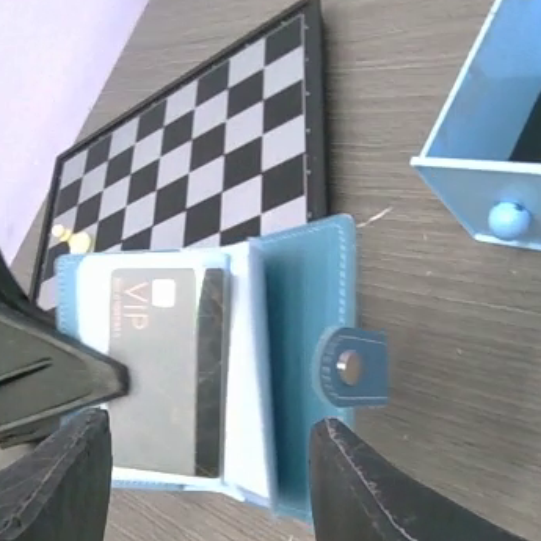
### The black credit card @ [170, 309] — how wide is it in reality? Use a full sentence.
The black credit card @ [170, 309] is approximately 1.6 in in width.

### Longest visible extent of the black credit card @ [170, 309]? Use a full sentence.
The real-world length of the black credit card @ [170, 309] comes to approximately 3.3 in.

